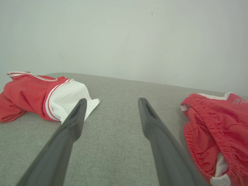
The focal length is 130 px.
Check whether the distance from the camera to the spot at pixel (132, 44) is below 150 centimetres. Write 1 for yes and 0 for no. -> 1
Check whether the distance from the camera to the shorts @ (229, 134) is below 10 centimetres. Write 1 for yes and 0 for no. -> 0
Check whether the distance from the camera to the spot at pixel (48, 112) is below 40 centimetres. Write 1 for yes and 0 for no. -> 1
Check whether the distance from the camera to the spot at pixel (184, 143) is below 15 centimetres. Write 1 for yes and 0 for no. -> 0
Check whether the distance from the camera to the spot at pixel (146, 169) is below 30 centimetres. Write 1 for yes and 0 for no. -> 1
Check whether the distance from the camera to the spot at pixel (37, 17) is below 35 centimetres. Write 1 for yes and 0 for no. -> 0
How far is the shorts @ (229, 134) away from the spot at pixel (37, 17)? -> Around 77.1 centimetres.
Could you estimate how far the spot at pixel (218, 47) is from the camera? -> The depth is 60.1 centimetres.
